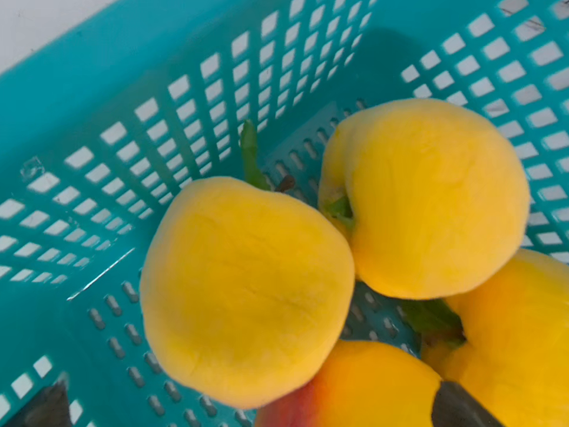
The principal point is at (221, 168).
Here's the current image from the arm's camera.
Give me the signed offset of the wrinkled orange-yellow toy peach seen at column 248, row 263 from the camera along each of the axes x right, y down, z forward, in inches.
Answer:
(0.1, 1.0, 4.6)
